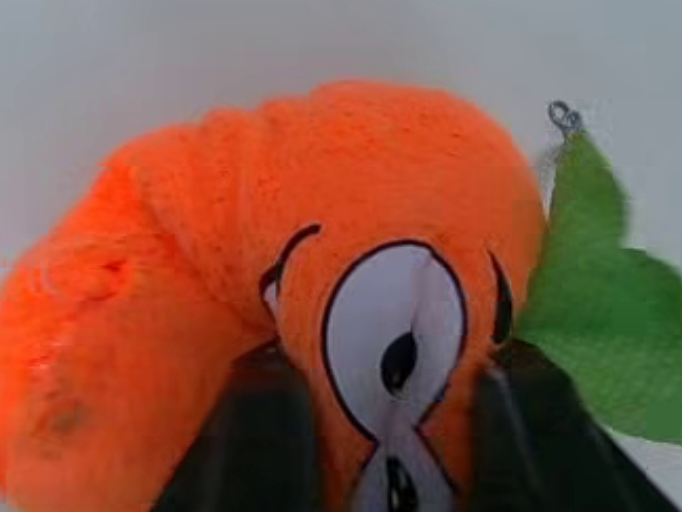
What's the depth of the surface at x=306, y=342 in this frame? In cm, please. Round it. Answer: 9cm
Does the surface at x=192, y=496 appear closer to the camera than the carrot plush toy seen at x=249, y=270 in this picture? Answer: yes
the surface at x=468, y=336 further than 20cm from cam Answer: no
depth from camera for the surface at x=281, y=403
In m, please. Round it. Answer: 0.08m
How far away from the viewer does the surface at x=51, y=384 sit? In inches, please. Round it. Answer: 3in
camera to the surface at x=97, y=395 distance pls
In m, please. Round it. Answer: 0.09m
